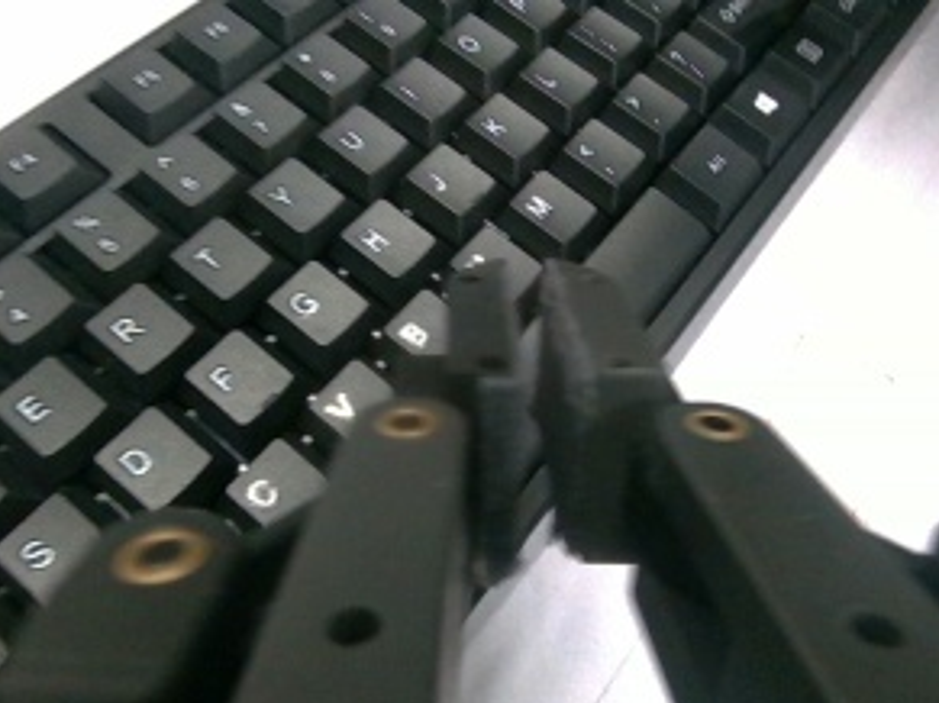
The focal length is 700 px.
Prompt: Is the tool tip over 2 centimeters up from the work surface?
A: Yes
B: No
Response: A

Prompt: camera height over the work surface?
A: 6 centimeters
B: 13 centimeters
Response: B

